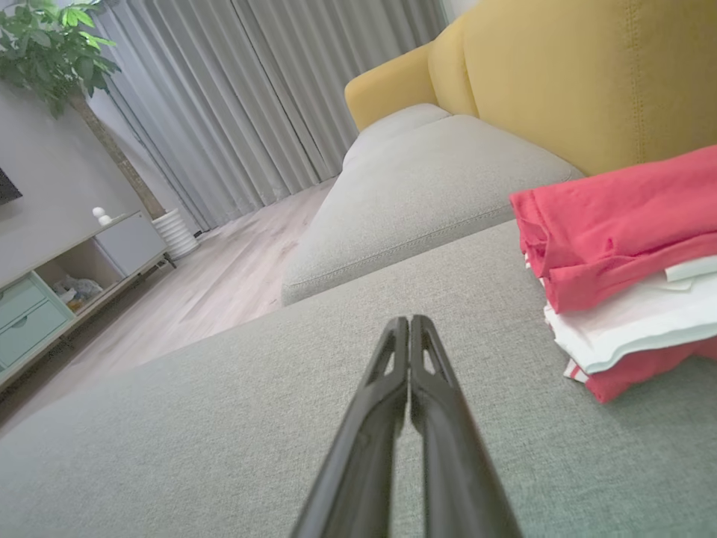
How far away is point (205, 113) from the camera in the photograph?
142.63 inches

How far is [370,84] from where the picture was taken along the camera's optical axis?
2624 mm

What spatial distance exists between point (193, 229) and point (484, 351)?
428.1 centimetres

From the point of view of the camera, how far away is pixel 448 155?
80.8cm

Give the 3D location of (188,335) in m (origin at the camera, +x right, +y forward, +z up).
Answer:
(-0.712, 1.635, -0.286)

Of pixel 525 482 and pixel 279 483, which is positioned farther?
pixel 279 483

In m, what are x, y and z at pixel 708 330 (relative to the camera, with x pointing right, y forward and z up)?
(0.142, 0.129, -0.024)

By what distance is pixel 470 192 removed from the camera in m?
0.584

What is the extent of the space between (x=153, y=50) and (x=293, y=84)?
120.0 cm

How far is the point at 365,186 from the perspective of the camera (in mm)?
868

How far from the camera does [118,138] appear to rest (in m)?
3.487

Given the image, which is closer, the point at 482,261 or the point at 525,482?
the point at 525,482

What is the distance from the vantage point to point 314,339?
0.330m

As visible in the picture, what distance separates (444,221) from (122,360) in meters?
1.729

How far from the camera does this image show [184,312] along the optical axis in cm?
194.4

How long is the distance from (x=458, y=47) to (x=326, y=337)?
1502 millimetres

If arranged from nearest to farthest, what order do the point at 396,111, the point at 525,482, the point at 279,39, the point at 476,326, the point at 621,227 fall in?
the point at 525,482, the point at 621,227, the point at 476,326, the point at 396,111, the point at 279,39

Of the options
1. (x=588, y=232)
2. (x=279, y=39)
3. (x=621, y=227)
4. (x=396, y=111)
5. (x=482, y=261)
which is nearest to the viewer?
(x=621, y=227)

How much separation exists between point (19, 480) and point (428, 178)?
684mm

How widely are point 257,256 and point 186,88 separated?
2.173m

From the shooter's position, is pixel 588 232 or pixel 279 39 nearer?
pixel 588 232

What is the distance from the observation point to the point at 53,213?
105.78 inches

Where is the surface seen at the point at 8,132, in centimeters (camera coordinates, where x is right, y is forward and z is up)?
(-224.1, 261.4, 87.3)
